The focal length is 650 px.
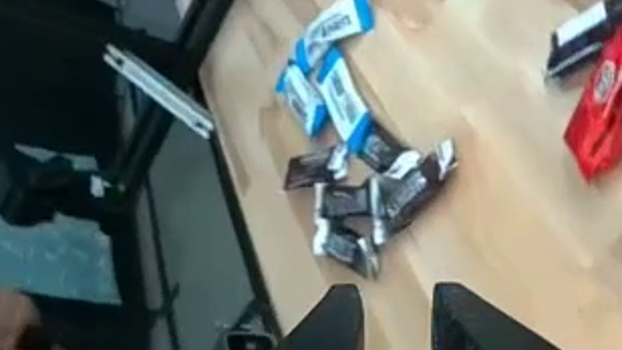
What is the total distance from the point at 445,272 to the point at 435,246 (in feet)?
0.051

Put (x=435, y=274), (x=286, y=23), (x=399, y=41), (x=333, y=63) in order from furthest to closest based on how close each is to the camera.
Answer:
(x=286, y=23), (x=333, y=63), (x=399, y=41), (x=435, y=274)

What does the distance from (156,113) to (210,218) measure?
170mm

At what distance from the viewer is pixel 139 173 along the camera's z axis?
0.652m

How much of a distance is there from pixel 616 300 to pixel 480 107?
12.3 cm

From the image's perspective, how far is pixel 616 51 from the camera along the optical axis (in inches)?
11.00

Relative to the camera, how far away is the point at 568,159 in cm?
29.1

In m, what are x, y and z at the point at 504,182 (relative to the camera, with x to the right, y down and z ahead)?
(0.095, 0.003, 0.316)

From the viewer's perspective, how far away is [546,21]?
1.043ft

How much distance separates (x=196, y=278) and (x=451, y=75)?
0.273 m

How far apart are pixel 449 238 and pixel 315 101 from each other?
0.503 ft

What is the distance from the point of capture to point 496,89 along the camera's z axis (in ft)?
1.088

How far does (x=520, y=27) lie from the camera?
329mm

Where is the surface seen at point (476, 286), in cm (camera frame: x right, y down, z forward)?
(8.1, 5.5, 31.5)

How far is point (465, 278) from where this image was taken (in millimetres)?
320

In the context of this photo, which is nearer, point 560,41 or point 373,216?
point 560,41

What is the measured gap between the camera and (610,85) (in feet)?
0.910

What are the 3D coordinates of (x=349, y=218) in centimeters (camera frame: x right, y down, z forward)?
(2.4, 2.6, 39.4)

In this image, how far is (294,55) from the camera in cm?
48.3

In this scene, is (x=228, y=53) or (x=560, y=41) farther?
(x=228, y=53)

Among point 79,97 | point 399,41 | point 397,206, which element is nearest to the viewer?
point 397,206

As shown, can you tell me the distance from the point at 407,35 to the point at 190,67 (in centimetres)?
29.0

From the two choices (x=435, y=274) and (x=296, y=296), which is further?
(x=296, y=296)
